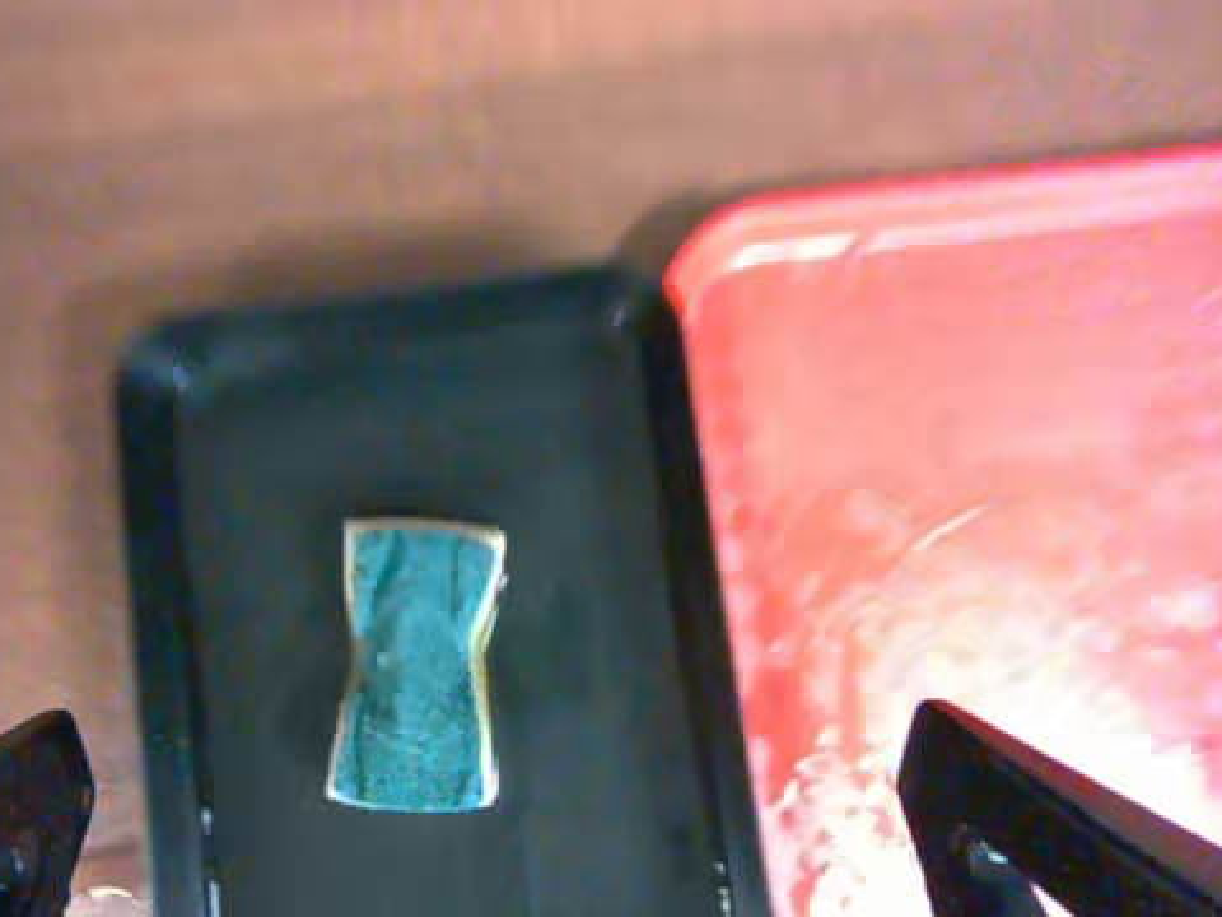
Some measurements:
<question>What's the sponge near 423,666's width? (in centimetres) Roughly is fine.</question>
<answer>5 centimetres.</answer>
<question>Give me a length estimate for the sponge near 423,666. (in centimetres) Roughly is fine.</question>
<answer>9 centimetres.</answer>
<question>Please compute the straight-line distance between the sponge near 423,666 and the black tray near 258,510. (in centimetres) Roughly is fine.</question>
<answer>9 centimetres.</answer>
